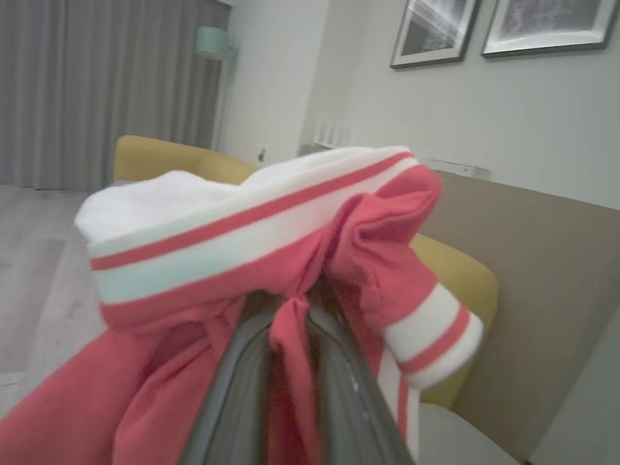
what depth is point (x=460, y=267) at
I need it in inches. Approximately 32.7 in.
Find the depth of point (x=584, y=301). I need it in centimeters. Approximately 75.9 cm.
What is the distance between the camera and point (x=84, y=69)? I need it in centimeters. Approximately 267.0 cm.
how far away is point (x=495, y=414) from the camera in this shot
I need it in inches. Approximately 35.1 in.
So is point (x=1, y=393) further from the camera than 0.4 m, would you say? Yes.
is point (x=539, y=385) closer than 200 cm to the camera Yes.
